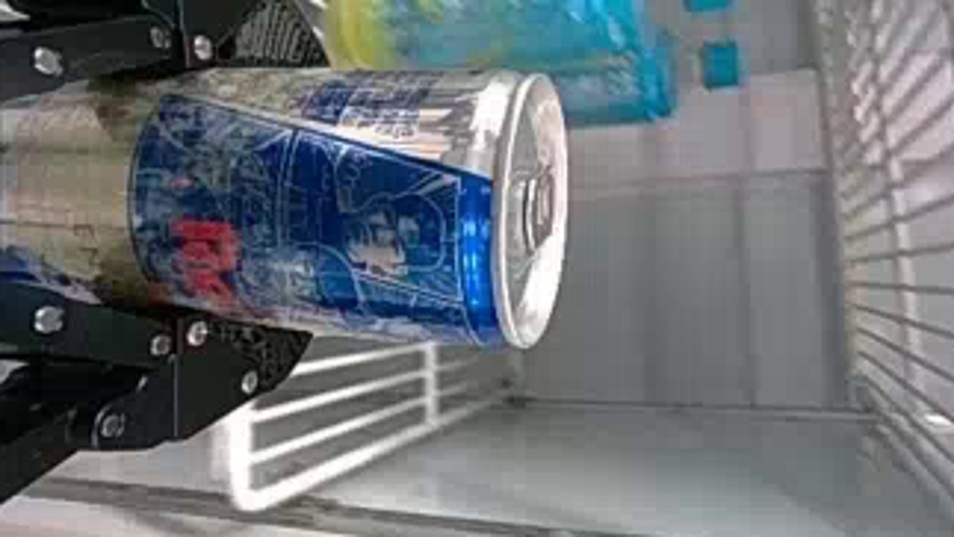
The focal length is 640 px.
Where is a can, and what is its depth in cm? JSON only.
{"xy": [329, 202], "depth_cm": 11.4}
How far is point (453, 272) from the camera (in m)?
0.11
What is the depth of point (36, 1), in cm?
11.3
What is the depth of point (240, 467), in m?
0.26
